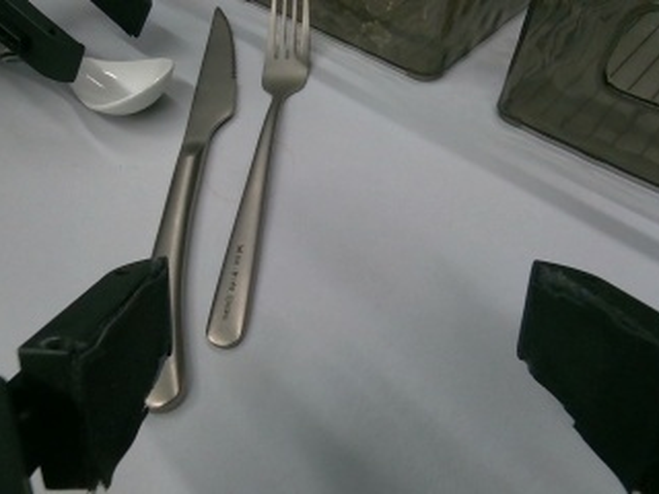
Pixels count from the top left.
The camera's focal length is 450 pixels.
What's the 3D distance the spot at (657, 143) to the spot at (89, 145)?
0.236 meters

What's farther from the viewpoint: the spot at (204, 116) or the spot at (307, 361)?
the spot at (204, 116)

Less than 0.4 meters between the lens and the spot at (89, 145)? (Y/N)
Y

